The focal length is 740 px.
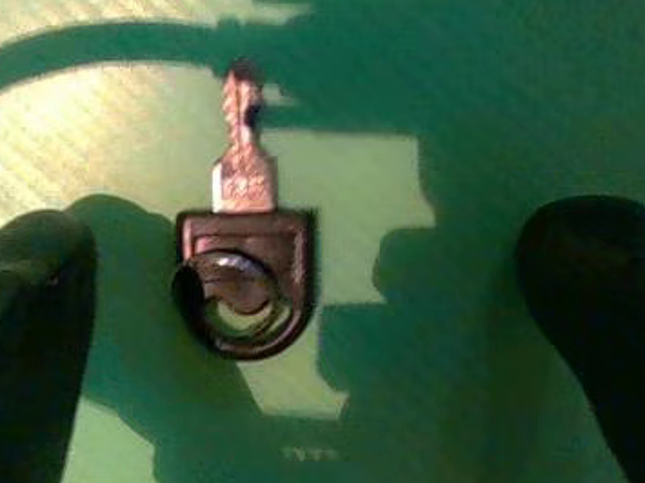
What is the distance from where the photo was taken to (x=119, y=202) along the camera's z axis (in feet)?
0.35

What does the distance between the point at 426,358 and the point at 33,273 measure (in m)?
0.06

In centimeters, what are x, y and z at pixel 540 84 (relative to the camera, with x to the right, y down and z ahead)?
(3.0, -2.2, 10.4)

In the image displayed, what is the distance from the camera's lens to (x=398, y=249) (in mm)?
109

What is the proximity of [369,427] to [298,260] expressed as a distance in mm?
30

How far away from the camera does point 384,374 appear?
11.5 centimetres

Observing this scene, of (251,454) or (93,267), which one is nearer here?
(93,267)

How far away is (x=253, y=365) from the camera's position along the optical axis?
0.12 meters

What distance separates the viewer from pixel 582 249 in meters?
0.11

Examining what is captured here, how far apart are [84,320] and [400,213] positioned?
0.05m

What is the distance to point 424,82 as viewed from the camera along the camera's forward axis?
0.339ft

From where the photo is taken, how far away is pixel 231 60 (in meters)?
0.10

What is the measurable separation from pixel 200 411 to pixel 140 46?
0.187 ft

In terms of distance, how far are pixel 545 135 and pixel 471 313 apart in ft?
0.09

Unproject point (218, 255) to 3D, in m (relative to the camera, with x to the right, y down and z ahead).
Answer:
(-0.016, 0.002, 0.109)

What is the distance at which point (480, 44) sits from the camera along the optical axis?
0.336ft

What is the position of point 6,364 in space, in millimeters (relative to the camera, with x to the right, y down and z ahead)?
(-29, 11, 66)

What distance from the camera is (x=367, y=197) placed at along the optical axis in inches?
4.22

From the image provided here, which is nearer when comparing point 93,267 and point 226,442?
point 93,267

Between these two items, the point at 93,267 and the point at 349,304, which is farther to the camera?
the point at 349,304

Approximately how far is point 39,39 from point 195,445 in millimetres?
67
